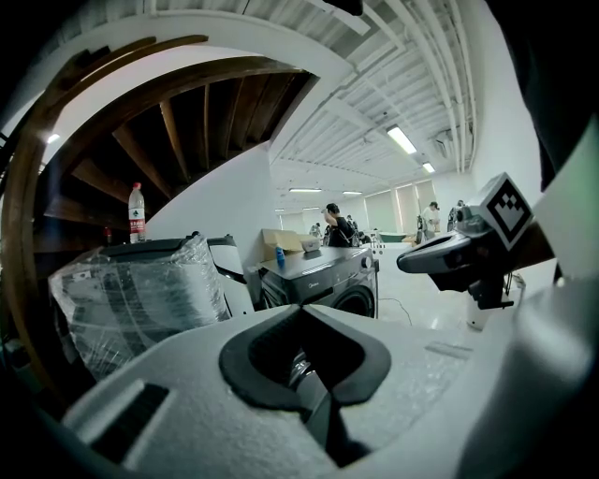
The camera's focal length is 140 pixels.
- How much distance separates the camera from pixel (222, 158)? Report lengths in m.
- 1.532 m
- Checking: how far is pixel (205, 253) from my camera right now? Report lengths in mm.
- 497 mm
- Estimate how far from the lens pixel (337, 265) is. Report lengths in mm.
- 654 mm
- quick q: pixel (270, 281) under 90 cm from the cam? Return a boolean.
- true
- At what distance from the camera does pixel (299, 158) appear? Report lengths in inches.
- 114.5 in
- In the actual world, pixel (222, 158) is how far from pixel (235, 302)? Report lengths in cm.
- 169.0 cm
